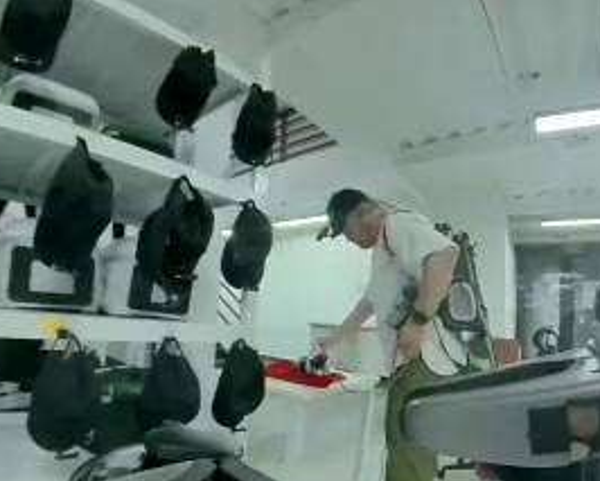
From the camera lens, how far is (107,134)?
991 millimetres

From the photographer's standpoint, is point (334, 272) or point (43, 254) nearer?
point (43, 254)

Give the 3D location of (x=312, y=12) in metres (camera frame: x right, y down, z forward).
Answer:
(0.123, -1.339, 1.903)

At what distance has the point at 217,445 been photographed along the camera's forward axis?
275 millimetres

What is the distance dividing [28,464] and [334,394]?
1257mm

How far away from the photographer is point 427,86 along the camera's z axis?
2.707 m

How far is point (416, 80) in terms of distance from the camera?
2.636 meters

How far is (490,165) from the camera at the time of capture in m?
3.694

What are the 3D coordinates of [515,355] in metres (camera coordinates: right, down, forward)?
(2.427, 1.172, 3.512)

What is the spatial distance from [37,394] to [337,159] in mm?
4124

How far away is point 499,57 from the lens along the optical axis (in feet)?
7.390

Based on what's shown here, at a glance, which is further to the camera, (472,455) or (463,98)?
(463,98)

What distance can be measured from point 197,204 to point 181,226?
95 mm

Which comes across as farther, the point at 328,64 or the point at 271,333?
the point at 271,333

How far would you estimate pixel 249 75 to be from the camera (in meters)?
1.149

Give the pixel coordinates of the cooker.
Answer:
(122, 461)

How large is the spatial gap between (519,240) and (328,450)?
4.815 meters

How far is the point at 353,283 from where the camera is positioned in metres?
4.446
